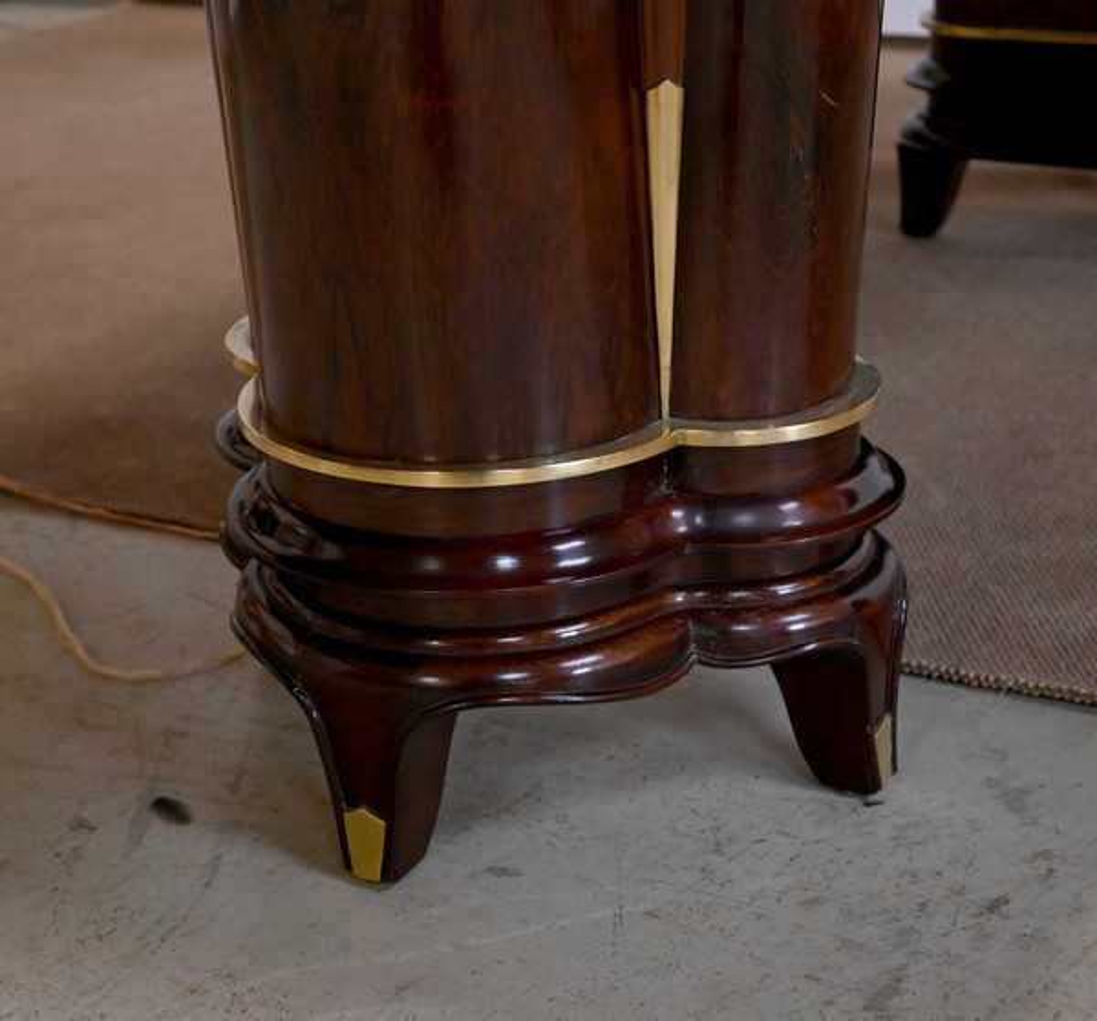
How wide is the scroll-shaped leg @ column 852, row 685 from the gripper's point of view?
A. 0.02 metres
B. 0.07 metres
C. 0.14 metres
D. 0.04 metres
B

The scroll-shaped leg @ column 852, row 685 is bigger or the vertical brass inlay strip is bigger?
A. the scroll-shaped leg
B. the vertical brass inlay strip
B

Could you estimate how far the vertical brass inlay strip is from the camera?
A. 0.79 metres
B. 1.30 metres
B

